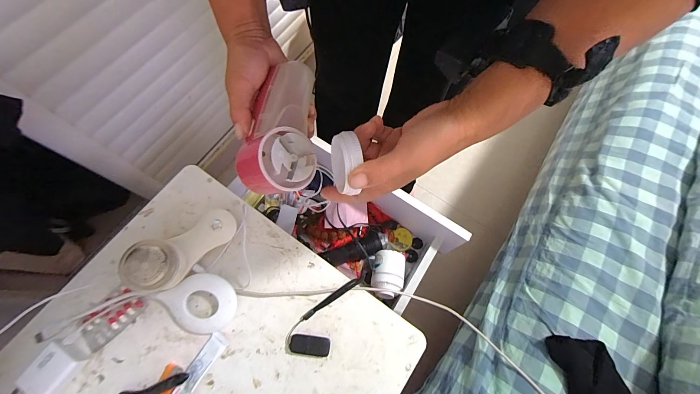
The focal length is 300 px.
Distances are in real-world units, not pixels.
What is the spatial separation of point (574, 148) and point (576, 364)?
1.434ft

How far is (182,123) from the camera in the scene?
2.453 feet

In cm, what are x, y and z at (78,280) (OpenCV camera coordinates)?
(-38.5, 11.9, 42.5)

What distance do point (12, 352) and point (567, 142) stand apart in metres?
1.025

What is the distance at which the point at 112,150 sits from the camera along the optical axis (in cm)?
63.3

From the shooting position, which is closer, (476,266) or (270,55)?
(270,55)

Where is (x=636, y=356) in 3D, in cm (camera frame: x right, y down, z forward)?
(40.5, 22.6, 42.4)

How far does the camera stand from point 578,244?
488mm

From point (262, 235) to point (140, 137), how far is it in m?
0.437

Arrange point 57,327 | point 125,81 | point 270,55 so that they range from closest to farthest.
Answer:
1. point 270,55
2. point 57,327
3. point 125,81

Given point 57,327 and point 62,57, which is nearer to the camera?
point 57,327

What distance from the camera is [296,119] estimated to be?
28.0 cm

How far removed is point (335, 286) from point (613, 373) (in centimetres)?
39.0

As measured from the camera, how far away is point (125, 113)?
0.612m

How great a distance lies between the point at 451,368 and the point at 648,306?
302 mm

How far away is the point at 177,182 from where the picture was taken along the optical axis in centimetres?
49.1

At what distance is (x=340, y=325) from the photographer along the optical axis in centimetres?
42.9

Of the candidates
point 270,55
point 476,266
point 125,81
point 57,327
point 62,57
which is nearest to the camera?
point 270,55

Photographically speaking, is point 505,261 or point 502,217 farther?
point 502,217

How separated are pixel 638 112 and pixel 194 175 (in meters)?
0.824

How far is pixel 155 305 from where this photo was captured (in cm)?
42.8

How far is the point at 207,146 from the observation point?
2.834 feet

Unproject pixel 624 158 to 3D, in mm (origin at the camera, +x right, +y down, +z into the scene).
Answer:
(497, -70, 544)
